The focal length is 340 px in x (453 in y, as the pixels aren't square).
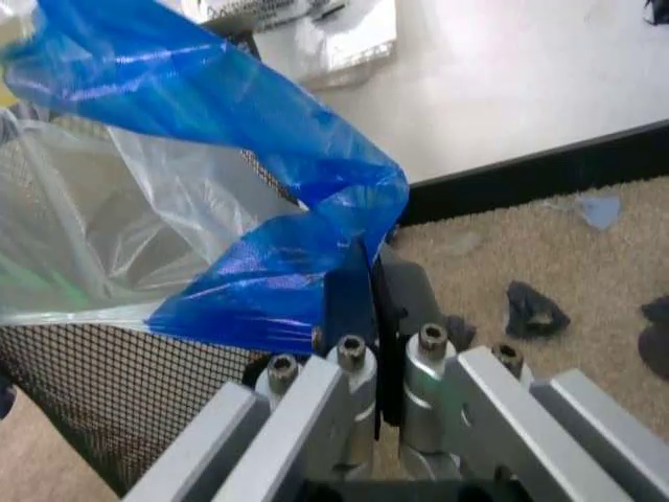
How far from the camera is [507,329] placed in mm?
330

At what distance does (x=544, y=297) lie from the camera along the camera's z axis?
13.18 inches

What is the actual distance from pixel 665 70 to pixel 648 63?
1.7 centimetres

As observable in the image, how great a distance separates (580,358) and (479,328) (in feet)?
0.284

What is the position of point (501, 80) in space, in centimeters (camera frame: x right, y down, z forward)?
(20.3, -15.3, 40.0)

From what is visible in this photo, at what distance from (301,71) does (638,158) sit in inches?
15.93

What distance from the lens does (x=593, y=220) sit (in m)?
0.375

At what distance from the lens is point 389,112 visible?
0.457 meters

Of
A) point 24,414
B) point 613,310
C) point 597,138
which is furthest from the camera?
point 24,414

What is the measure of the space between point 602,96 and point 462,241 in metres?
0.190

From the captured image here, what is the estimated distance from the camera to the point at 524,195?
0.435 meters

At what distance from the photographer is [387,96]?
1.475ft

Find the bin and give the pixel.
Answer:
[116, 386]

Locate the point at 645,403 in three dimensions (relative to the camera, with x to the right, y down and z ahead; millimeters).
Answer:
(234, 84, 248)

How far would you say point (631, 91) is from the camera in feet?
1.189

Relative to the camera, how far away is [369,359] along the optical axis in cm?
8.7

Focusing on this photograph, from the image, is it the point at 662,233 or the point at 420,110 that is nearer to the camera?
the point at 662,233
